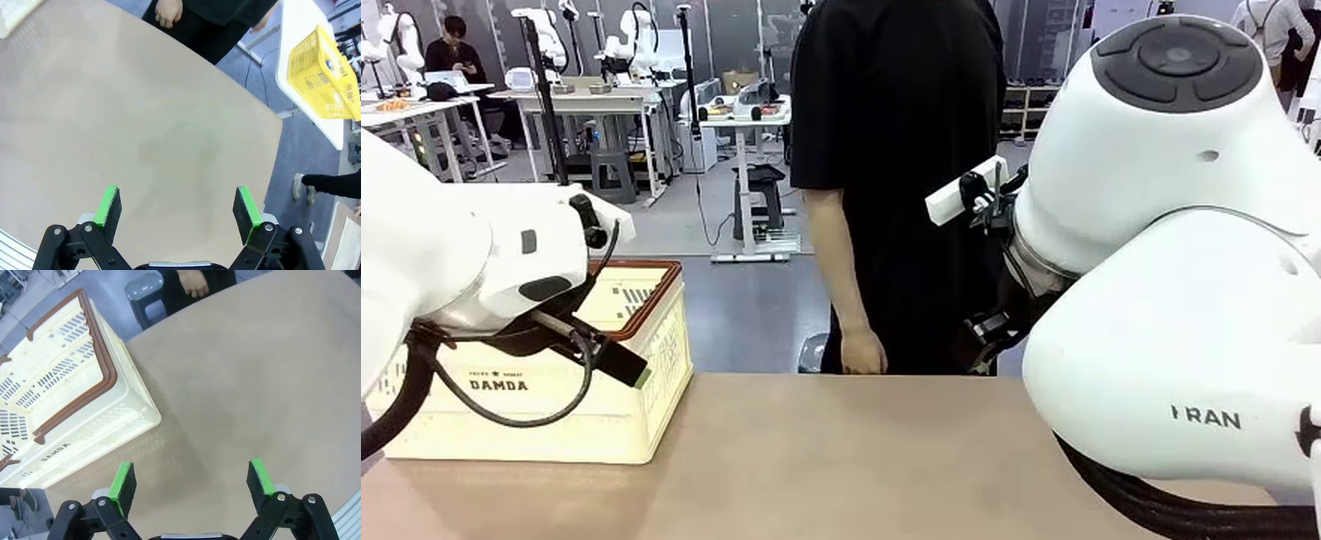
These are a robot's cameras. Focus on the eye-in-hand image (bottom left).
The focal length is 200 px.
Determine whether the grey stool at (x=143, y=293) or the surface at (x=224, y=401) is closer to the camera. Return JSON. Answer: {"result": "surface at (x=224, y=401)"}
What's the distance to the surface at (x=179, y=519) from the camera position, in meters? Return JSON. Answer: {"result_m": 0.355}
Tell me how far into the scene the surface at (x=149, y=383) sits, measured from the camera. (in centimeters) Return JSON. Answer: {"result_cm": 44.9}
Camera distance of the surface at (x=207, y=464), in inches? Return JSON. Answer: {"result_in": 14.8}
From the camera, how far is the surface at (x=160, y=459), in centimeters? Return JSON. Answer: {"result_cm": 39.5}
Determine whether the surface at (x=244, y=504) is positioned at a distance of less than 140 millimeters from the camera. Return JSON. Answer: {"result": false}
